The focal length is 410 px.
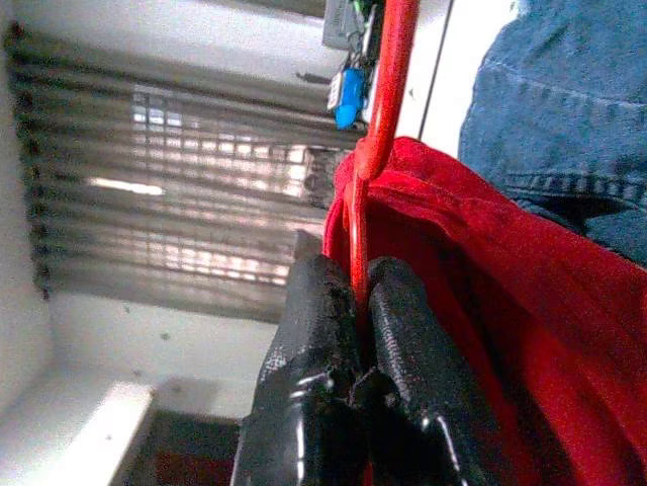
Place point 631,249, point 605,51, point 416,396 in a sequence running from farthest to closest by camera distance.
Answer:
1. point 605,51
2. point 631,249
3. point 416,396

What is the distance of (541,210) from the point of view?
0.208 m

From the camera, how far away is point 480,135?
1.210 feet

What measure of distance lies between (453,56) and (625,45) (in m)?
0.392

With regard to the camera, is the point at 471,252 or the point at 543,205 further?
the point at 543,205

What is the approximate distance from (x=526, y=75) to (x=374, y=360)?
0.241 metres

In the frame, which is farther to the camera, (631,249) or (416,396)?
(631,249)

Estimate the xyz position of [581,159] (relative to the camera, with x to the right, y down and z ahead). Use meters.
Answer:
(0.116, -0.036, 0.183)

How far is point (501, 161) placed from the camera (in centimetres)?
32.1

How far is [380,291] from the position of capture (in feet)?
0.248

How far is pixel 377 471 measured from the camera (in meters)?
0.062

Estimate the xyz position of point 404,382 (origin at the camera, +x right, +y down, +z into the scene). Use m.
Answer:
(0.012, 0.021, 0.060)

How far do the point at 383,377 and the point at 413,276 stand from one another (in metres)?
0.026

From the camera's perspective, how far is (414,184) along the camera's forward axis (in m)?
0.142

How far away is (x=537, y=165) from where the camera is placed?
0.696ft

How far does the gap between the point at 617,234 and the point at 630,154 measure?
3.2 centimetres

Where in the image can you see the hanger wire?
[383, 122]

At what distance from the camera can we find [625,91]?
177 millimetres
